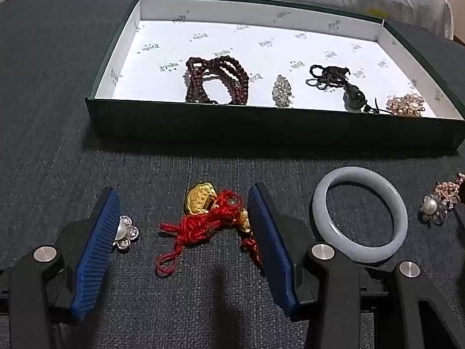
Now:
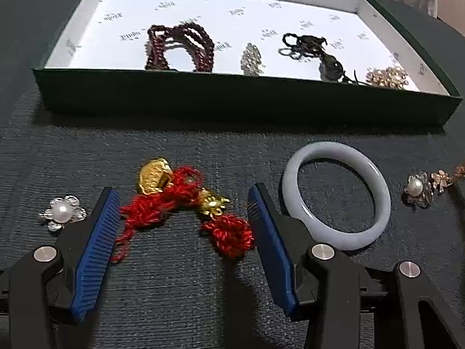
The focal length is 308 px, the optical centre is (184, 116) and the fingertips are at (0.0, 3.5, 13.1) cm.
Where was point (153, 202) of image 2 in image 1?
[201, 222]
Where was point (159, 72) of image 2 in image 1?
[201, 105]
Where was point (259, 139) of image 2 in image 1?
[291, 165]
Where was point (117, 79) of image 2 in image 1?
[162, 110]
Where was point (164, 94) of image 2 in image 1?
[205, 123]
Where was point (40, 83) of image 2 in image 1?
[91, 112]
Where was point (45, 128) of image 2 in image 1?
[95, 153]
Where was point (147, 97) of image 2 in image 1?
[189, 127]
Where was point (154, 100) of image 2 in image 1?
[195, 129]
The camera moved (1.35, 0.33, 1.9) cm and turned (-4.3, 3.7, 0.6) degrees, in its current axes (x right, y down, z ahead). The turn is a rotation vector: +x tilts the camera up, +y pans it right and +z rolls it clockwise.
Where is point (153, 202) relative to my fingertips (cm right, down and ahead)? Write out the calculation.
Same point in image 1: (201, 222)
Lens distortion: small
Without the rotation = (201, 222) rotated by (4.3, -3.7, -0.6) degrees = (182, 197)
Disparity in x = 182 - 153 = 29 px
Pixels from centre = 182 - 184 = -2 px
Depth = (focal length · move right - pixels from centre · move ahead) / disparity = (308 · 1.35 - (-2) · 1.9) / 29 = (415.8 - (-3.8)) / 29 = 419.6 / 29 = 14.5 cm
Right of the camera ≈ -1.5 cm
Down from the camera ≈ 4.2 cm
Offset = (right, down, depth) - fingertips = (-1.5, 4.2, 14.5) - (0.0, 3.5, 13.1) = (-1.5, 0.7, 1.4) cm
If I closed now, would that point be between the fingertips? maybe
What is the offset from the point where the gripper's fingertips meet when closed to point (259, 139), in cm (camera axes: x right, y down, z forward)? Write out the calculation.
Same point in image 1: (291, 165)
Lens distortion: too large to triangulate
Estimated depth ≈ 18.4 cm
Right of the camera = (x - centre x) · depth / focal length = (259 - 184) · 18.4 / 308 = 4.5 cm
Down from the camera = (y - centre y) · depth / focal length = (139 - 116) · 18.4 / 308 = 1.4 cm
Offset = (right, down, depth) - fingertips = (4.5, 1.4, 18.4) - (0.0, 3.5, 13.1) = (4.5, -2.1, 5.3) cm
If I closed now, would that point be between the fingertips? no
